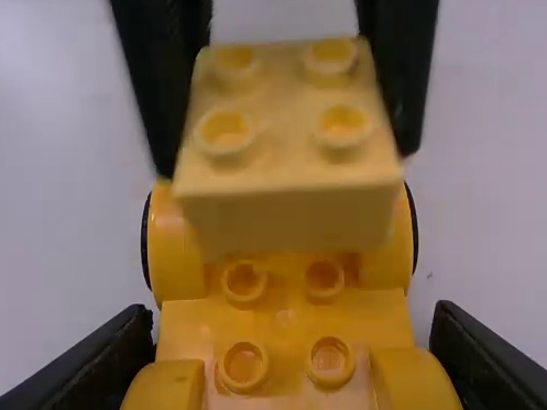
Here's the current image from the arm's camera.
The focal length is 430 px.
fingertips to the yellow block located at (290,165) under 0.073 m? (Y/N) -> Y
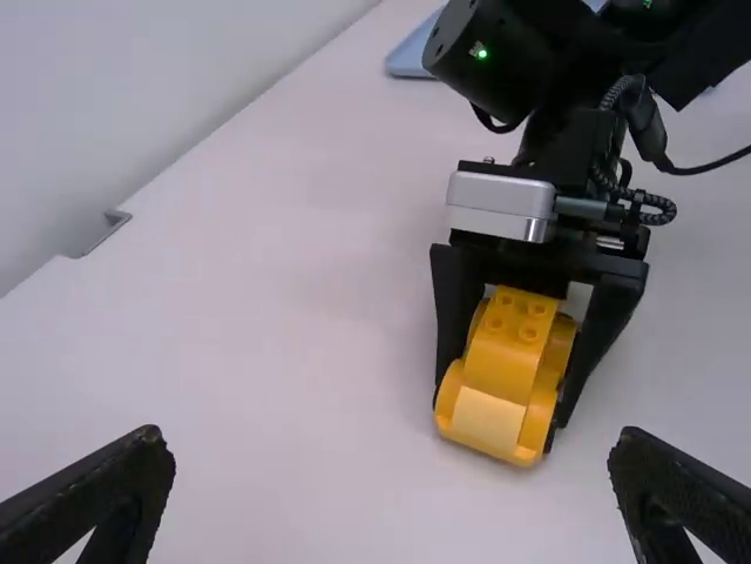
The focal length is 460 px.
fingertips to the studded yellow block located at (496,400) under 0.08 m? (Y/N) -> N
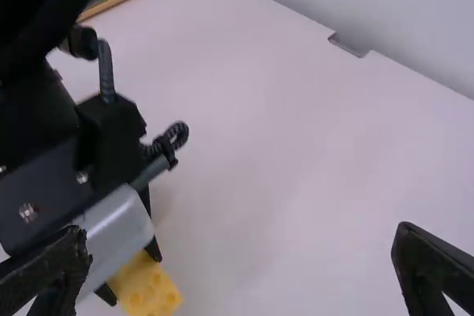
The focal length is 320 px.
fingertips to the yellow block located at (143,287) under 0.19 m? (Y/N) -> Y
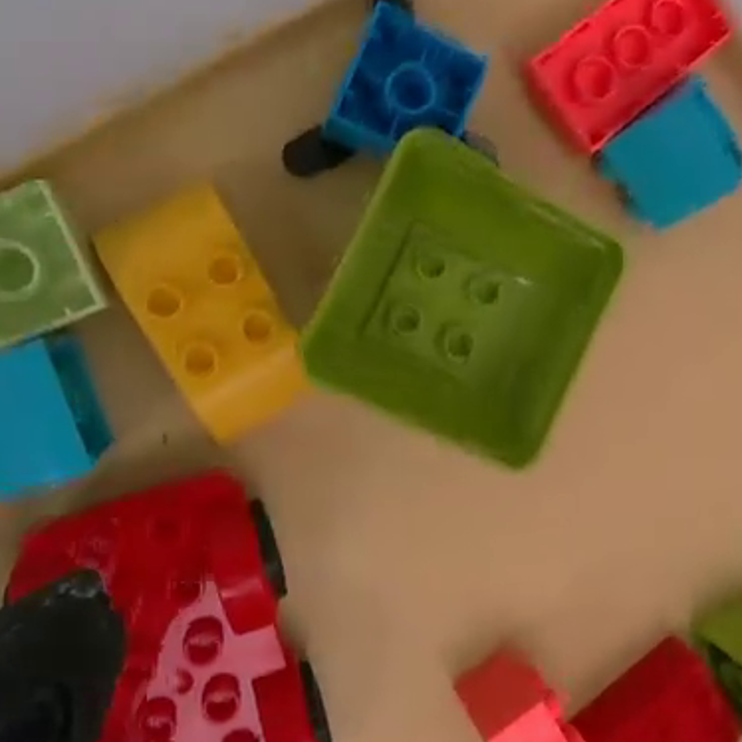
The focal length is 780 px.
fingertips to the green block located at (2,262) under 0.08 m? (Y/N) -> N
